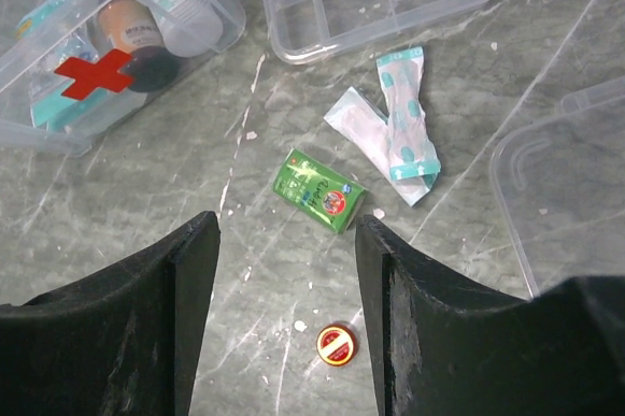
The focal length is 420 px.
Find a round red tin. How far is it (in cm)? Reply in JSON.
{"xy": [337, 345], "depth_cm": 27.6}
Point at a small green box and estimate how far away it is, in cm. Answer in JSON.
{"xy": [318, 191], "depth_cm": 27.5}
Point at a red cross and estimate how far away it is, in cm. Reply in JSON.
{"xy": [91, 76], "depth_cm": 29.0}
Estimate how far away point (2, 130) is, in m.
0.293
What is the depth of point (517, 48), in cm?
26.5
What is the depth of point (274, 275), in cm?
30.2
